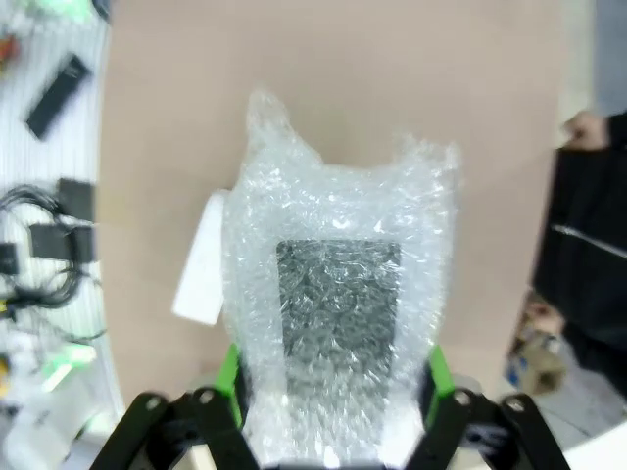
<question>Not the pixel distance, the real one: how far is pixel column 562, row 221 from pixel column 27, row 223 in mm?</question>
<answer>About 939 millimetres</answer>
<question>camera to pixel column 562, row 221 distance pls
Answer in mm.</question>
<answer>About 493 millimetres</answer>
<question>how far away is pixel column 406, row 89 from pixel column 49, row 151
Answer in mm.</question>
<answer>About 570 millimetres</answer>
<question>For pixel column 82, row 245 and pixel column 366, row 50, whose distance to the camera is larger?</question>
<answer>Pixel column 82, row 245</answer>
<question>Which object, pixel column 406, row 89 or pixel column 49, row 151, has more distance to the camera?</question>
<answer>Pixel column 49, row 151</answer>
